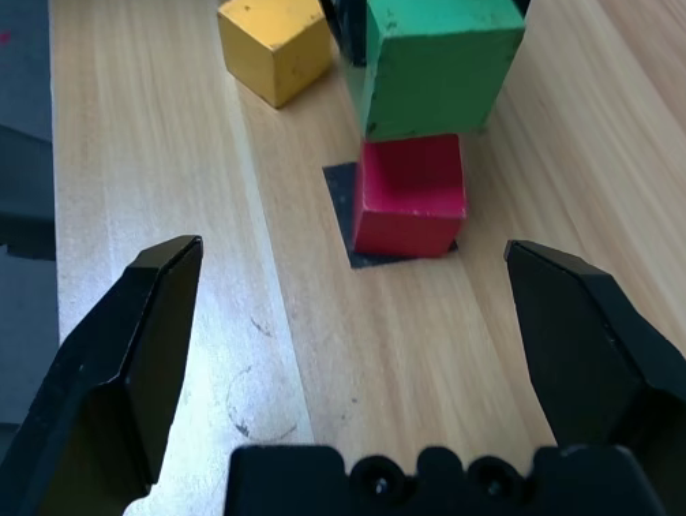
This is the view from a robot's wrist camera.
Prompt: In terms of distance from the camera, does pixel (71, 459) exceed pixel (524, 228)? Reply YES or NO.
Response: NO

